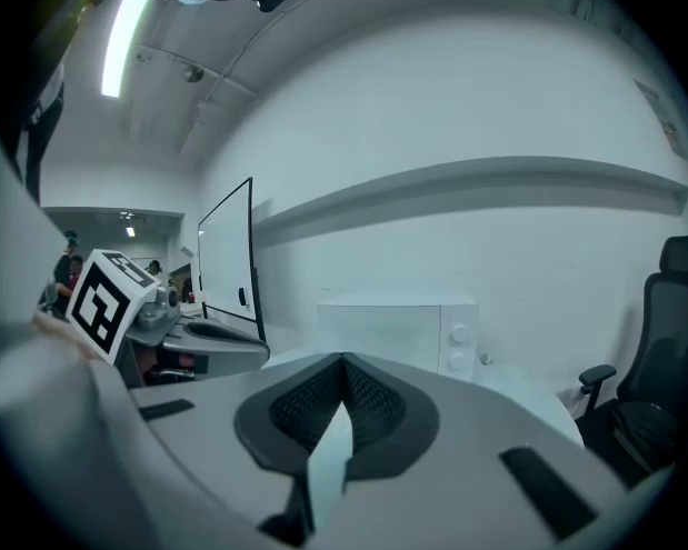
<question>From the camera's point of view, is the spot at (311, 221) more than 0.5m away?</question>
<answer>yes</answer>
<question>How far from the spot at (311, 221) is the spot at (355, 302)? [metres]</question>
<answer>~0.739m</answer>
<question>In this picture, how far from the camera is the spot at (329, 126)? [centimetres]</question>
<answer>That's 74.3cm.</answer>
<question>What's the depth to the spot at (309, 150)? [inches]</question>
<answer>The camera is 32.3in from the spot at (309, 150).</answer>
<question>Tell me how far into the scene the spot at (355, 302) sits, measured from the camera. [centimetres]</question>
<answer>Approximately 49.4cm.</answer>
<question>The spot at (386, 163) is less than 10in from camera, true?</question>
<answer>no</answer>
